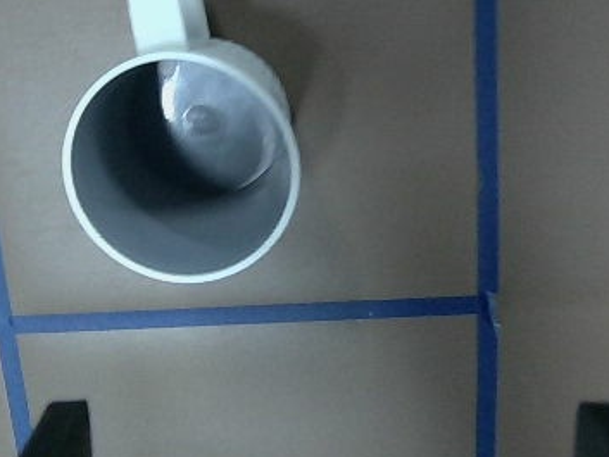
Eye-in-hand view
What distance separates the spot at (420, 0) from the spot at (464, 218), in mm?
Best guess: 105 mm.
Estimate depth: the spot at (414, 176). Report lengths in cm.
The camera is 37.9 cm from the spot at (414, 176).
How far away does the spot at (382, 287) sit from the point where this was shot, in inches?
Somewhere near 15.7 in.
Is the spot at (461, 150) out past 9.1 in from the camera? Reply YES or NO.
YES
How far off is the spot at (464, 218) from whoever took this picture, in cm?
About 38.6 cm.
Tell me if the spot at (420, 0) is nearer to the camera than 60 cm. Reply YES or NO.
YES
